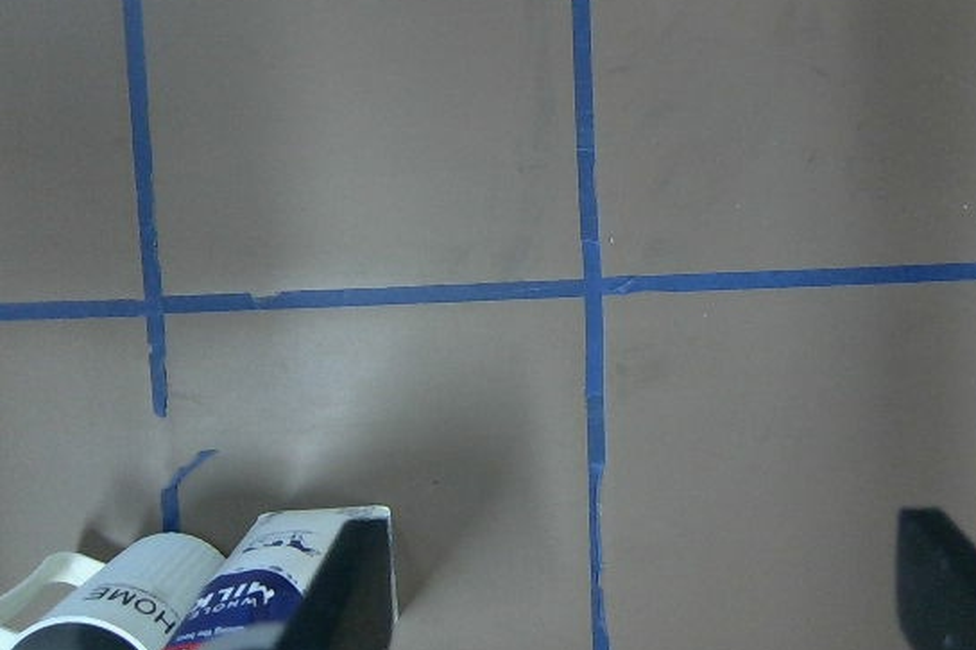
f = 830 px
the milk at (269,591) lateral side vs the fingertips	Left.
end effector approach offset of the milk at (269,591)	20.9 centimetres.
